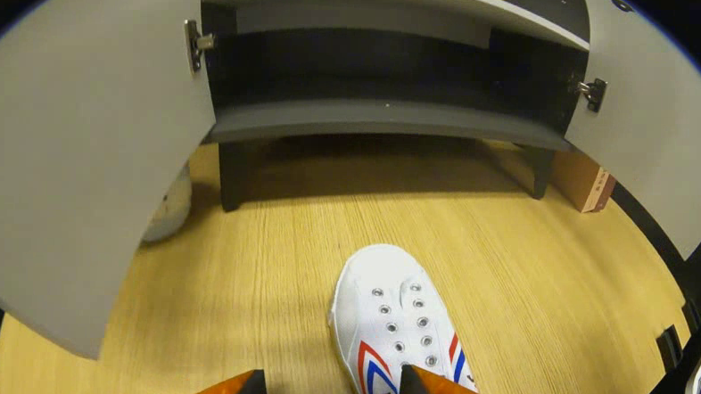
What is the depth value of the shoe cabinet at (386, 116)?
293 mm
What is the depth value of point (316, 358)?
188 mm
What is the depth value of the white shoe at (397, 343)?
167 mm
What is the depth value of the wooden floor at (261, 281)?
248 mm
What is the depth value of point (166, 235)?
280 mm
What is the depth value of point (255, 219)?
319 mm
